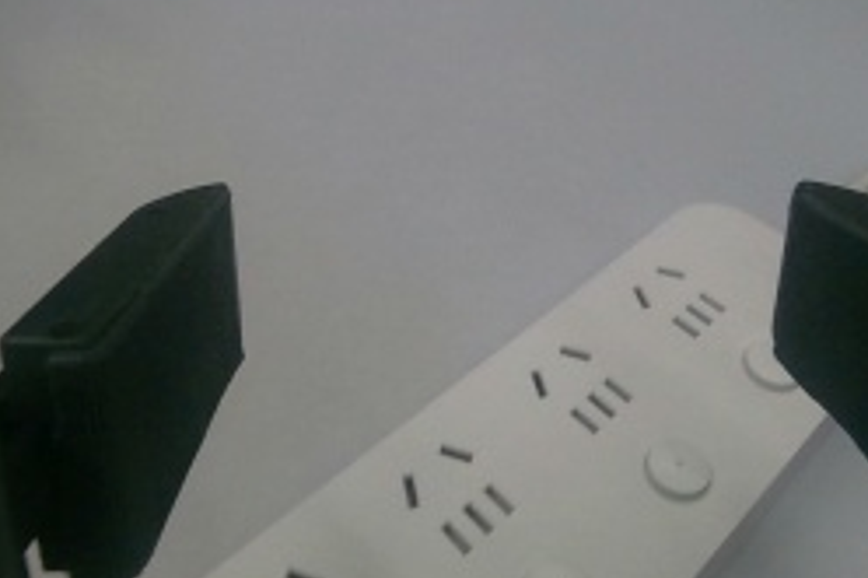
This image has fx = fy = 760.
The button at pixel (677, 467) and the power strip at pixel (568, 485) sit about 2.5 cm from each other.
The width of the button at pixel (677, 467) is 1.5 cm.
